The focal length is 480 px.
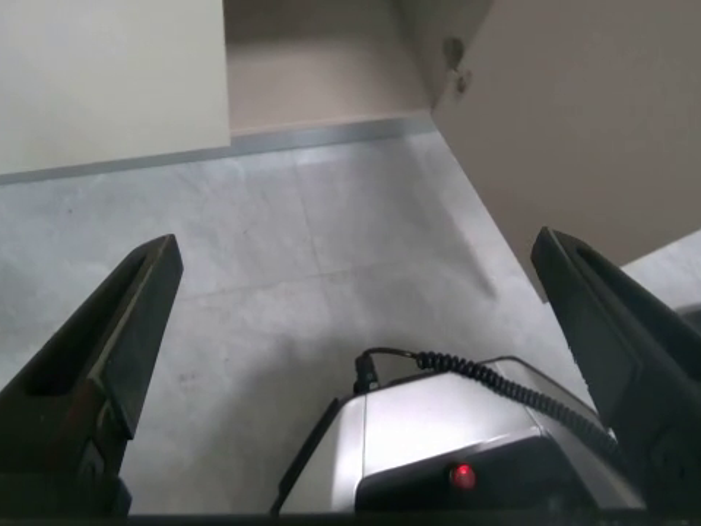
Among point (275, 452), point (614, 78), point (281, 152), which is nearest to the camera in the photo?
point (614, 78)

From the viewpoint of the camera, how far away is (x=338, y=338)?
827 millimetres

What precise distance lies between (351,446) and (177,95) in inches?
20.52

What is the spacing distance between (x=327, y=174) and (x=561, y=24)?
456 millimetres

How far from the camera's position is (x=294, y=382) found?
78.7 centimetres

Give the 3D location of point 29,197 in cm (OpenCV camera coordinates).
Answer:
(-55.5, -11.3, 77.9)

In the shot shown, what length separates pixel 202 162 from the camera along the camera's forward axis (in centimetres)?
85.9

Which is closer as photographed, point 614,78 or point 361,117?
point 614,78

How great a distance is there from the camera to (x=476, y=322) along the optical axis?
896 mm

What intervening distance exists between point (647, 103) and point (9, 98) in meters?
0.741

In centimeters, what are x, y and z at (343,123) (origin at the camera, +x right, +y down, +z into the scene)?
(-1.4, -25.0, 84.6)

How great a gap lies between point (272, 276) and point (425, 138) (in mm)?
434

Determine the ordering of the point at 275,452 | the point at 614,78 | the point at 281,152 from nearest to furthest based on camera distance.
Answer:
1. the point at 614,78
2. the point at 275,452
3. the point at 281,152

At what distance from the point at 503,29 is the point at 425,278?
42.6 cm

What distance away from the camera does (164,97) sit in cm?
62.4

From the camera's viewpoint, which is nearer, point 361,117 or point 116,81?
point 116,81

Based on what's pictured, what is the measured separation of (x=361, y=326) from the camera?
0.843 metres

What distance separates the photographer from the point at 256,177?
87.7 centimetres

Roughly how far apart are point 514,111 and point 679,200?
0.270m

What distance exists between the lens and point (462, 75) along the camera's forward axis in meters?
0.797

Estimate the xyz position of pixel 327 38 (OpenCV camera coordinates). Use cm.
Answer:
(-4.5, -42.1, 88.6)

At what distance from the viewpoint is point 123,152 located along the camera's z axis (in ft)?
2.300
